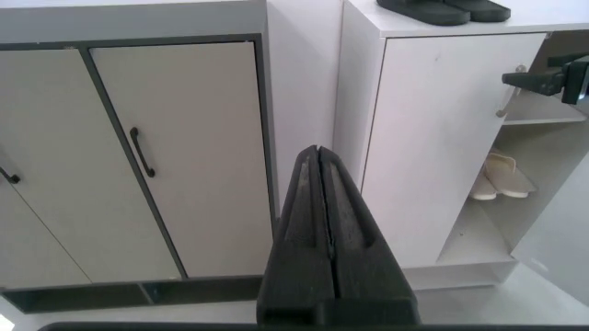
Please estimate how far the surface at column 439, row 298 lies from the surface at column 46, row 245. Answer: ~0.801 meters.
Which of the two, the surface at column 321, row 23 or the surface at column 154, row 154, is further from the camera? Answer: The surface at column 321, row 23.
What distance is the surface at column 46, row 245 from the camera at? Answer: ~0.510 meters.
